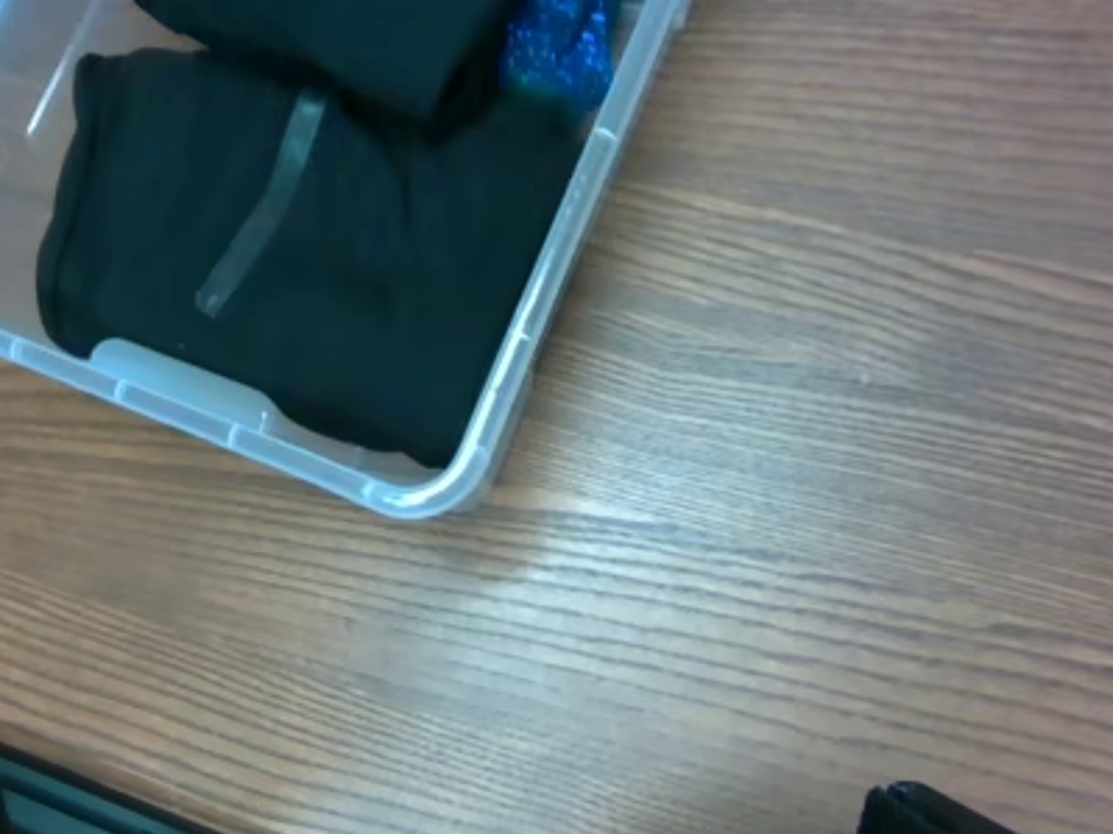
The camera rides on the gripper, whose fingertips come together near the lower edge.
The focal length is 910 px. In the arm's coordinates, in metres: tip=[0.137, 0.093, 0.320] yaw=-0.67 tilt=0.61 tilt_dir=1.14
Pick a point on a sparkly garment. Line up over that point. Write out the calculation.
Sparkly garment: at (553, 51)
Where the gripper would land: (552, 688)
Offset right in the picture ≈ 0.007 m
Offset up in the picture ≈ 0.272 m
Picture right, in the arm's axes = (cos(yaw), sin(yaw)) = (cos(-0.67), sin(-0.67)) = (0.784, -0.621)
Picture up, in the arm's axes = (-sin(yaw), cos(yaw)) = (0.621, 0.784)
Move = offset right × picture right + offset up × picture up = 0.007 × (0.784, -0.621) + 0.272 × (0.621, 0.784) = (0.174, 0.209) m
Goal = tip + move = (0.137, 0.093) + (0.174, 0.209) = (0.311, 0.302) m
Length of the move = √(0.174² + 0.209²) = 0.272 m
Lined up to begin with (within 0.02 m)? 0.272 ≥ 0.02, so no
